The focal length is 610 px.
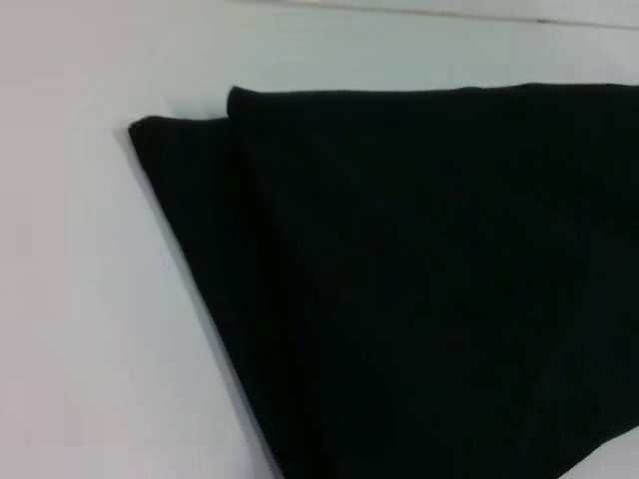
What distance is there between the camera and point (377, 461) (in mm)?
212

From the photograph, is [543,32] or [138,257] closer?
[138,257]

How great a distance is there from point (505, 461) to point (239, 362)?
107 millimetres

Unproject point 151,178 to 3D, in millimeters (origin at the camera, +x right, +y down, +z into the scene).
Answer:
(-65, -26, 248)

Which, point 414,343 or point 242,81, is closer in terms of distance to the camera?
point 414,343

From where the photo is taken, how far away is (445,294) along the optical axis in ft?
0.87

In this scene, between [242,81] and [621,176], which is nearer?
[242,81]

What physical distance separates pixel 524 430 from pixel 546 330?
52 mm

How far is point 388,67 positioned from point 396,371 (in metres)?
0.20

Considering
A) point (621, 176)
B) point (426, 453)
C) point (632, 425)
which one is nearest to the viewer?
point (426, 453)

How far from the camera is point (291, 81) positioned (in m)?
0.32

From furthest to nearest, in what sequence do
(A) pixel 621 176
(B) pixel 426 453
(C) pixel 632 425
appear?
(A) pixel 621 176
(C) pixel 632 425
(B) pixel 426 453

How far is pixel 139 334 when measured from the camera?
0.21m

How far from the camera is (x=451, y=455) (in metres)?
0.22

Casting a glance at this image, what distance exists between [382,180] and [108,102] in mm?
129

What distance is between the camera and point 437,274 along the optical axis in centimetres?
26.9

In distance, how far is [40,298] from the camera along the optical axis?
0.676 ft

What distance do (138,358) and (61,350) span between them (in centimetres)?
2.4

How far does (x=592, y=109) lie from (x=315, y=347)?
307 millimetres

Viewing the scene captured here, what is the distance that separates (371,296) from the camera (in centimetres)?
24.5

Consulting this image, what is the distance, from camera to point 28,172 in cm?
23.1

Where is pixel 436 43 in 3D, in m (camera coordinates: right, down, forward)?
(0.081, -0.131, 0.402)

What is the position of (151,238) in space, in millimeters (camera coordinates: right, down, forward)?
(-62, -2, 235)
